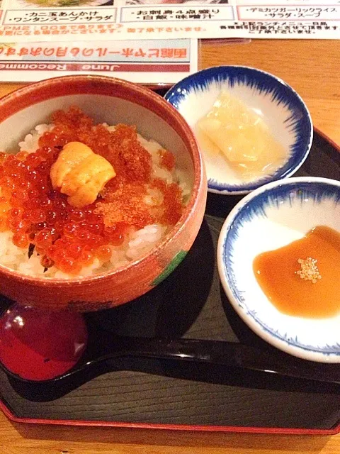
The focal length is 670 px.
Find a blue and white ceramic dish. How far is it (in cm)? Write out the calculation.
Pixel: (258, 100)
Edge pixels: (183, 79), (305, 158)
Size in pixels = √((305 − 183)² + (158 − 79)²) = 145 px
Physical size ≈ 9.2 cm
Distance from the camera = focal length × physical size / size in pixels = 670 × 9.2 / 145 = 42.5 cm
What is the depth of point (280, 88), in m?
0.421
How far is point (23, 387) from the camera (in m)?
0.328
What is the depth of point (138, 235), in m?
0.331
